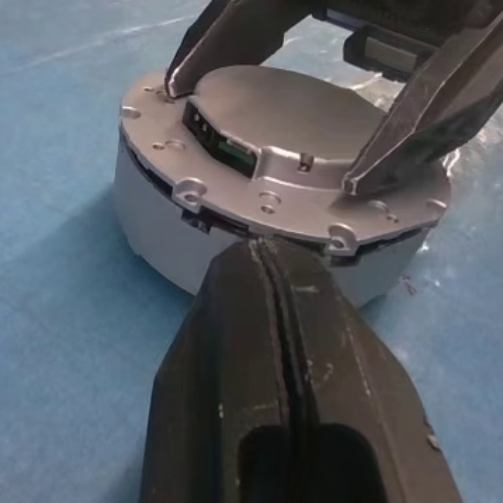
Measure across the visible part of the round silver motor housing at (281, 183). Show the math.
Physical size ≈ 8.7 cm
Edge pixels: (117, 171), (449, 196)
Size in pixels = √((449 − 117)² + (196 − 171)²) = 333 px
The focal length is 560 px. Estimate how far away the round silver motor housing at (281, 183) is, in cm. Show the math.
Distance = focal length × physical size / size in pixels = 560 × 8.7 / 333 = 14.6 cm
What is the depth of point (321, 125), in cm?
15.0
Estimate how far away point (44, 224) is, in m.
0.168
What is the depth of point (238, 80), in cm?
16.2
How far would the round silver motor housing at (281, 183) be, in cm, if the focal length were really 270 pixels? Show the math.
Distance = focal length × physical size / size in pixels = 270 × 8.7 / 333 = 7.1 cm
